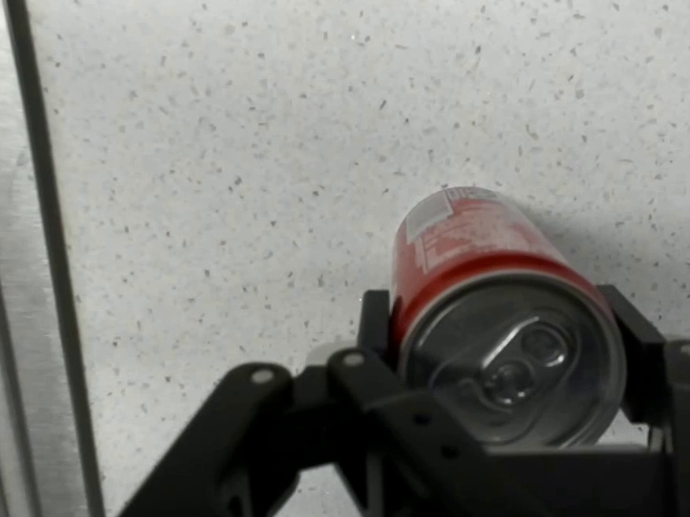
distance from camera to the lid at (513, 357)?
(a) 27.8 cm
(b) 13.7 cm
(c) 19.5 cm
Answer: (b)
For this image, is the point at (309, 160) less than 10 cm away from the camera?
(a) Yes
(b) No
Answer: (b)
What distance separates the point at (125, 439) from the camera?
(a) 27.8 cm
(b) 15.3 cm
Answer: (a)
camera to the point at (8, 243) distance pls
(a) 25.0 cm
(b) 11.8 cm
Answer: (a)
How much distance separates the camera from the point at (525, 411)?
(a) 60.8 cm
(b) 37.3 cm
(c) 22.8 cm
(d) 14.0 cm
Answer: (d)
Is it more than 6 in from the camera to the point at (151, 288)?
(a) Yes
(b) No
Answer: (a)
